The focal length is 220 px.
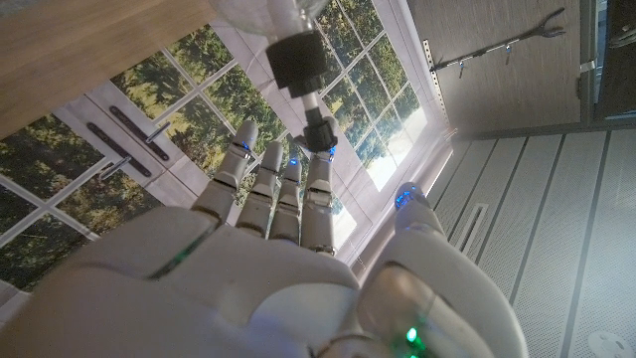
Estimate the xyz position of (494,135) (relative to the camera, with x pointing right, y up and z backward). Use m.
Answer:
(1.438, 0.396, -1.852)

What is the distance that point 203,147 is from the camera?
0.505 m

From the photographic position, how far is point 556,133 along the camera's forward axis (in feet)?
5.015

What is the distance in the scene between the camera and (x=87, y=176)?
1.328 feet

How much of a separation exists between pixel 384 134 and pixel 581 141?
1520mm

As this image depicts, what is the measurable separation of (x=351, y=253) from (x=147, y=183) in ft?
1.977

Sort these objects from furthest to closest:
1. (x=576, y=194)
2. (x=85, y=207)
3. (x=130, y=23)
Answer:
(x=576, y=194) → (x=85, y=207) → (x=130, y=23)

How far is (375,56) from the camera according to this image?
29.99 inches

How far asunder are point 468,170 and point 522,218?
562 millimetres

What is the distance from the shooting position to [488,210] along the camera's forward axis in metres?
1.451

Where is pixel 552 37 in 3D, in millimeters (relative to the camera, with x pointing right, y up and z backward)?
(1298, 781, -1254)

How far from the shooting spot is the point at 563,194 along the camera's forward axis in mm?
1250

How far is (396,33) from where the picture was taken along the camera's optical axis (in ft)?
2.634

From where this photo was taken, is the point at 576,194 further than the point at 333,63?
Yes

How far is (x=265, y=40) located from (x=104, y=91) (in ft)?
1.150

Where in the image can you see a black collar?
[297, 60]

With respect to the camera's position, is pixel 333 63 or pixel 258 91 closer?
pixel 258 91

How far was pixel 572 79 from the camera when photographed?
1317mm
